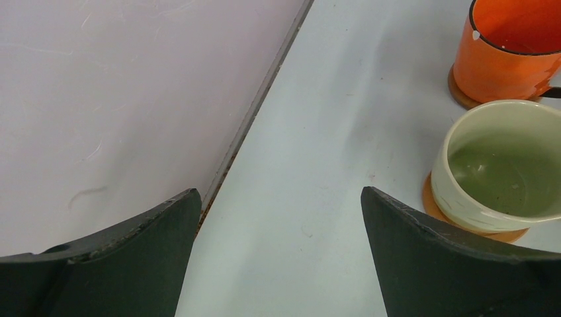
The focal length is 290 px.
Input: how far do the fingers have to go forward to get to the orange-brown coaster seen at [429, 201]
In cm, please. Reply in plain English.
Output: To be level with the orange-brown coaster seen at [429, 201], the gripper must still advance 6.3 centimetres.
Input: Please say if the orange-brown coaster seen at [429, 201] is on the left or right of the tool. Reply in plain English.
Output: In this image, the orange-brown coaster seen at [429, 201] sits on the gripper's right.
